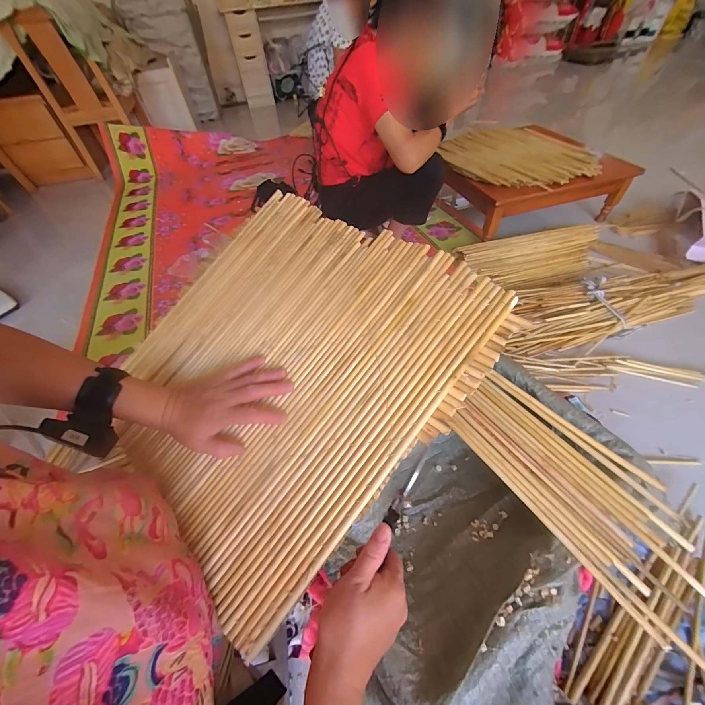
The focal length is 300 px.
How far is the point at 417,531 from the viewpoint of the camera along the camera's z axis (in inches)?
20.50

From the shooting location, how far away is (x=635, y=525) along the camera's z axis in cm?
42.0

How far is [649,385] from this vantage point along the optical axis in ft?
2.887

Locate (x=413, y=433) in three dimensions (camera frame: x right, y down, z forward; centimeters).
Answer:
(6.5, 8.6, 32.3)

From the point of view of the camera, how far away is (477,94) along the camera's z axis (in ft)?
3.167

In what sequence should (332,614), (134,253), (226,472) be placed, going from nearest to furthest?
(332,614) → (226,472) → (134,253)

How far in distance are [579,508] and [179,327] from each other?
68.5 cm

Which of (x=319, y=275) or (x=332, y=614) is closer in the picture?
(x=332, y=614)

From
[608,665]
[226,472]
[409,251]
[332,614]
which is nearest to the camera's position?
[332,614]

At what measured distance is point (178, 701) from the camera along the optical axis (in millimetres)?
234

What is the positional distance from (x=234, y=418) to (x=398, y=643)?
354mm

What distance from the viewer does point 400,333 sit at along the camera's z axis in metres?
0.381

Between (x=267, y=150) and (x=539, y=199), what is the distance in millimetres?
2124

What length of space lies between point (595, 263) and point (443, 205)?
2.574ft

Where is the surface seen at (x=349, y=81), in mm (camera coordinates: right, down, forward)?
(-10, -807, 898)

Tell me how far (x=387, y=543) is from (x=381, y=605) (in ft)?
0.158

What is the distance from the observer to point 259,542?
0.325 meters

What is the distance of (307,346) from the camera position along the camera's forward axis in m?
0.414

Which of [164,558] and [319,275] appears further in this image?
[319,275]

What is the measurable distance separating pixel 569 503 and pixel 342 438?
371mm

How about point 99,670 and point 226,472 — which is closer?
point 99,670

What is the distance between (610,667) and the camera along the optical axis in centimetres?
52.8

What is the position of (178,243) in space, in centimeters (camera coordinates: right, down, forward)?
(-93.3, -58.4, 161.5)
